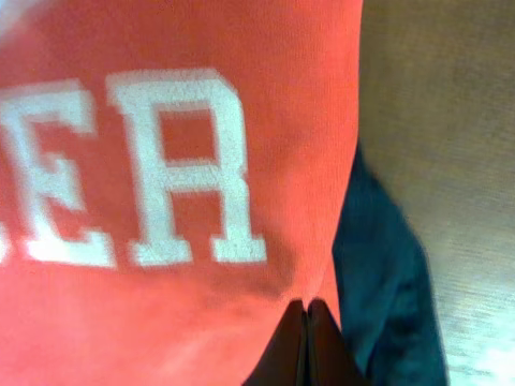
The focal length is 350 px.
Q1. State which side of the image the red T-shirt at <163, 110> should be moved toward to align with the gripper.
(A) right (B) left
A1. A

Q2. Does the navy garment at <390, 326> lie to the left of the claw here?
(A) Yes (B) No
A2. B

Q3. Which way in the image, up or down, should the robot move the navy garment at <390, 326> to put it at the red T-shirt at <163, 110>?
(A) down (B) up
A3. B

